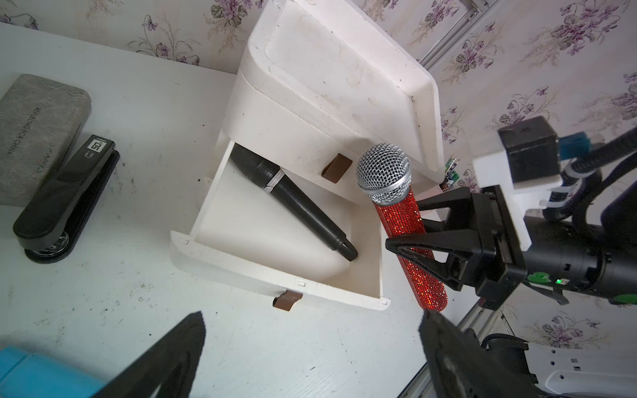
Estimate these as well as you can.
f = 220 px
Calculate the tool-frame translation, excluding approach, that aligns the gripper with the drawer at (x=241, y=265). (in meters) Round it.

Left: 0.07 meters; down: 0.06 meters.

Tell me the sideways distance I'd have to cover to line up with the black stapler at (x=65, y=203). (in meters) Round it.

Left: 0.26 meters.

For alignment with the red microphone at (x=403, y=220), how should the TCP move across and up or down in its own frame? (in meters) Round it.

Right: 0.09 meters; down: 0.03 meters.

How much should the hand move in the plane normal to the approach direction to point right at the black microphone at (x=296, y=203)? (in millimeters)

Left: 26 millimeters; down: 67 millimeters.

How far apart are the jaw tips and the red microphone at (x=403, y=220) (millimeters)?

Around 159 millimeters.

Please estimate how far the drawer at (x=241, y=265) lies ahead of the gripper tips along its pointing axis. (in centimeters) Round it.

Around 9 centimeters.

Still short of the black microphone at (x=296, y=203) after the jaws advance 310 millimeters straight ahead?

No.

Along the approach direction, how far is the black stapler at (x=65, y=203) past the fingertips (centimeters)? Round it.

Around 15 centimeters.

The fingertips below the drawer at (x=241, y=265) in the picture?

Yes.

